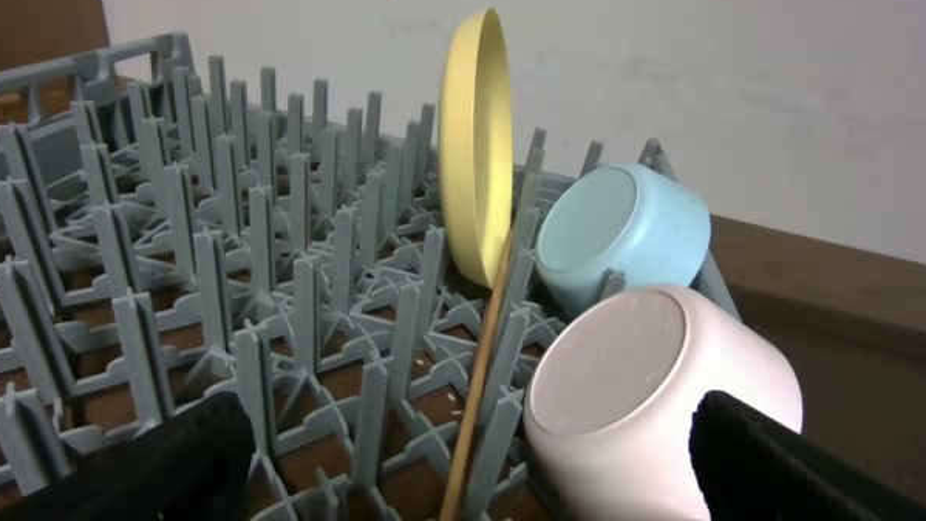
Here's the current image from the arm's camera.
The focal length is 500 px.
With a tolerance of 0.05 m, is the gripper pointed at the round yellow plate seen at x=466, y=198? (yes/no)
Yes

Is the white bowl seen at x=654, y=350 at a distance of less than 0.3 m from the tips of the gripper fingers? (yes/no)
Yes

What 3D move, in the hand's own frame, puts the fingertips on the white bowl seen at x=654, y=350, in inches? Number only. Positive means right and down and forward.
3.0, 2.1, 3.5

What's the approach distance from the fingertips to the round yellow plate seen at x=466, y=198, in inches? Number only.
7.0

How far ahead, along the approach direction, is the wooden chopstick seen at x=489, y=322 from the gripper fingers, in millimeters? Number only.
178

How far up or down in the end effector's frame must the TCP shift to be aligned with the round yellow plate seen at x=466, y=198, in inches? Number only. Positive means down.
0.9

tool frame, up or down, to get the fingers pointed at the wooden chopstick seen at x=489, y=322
down

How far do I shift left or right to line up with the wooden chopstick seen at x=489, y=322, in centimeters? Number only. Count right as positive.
1.5

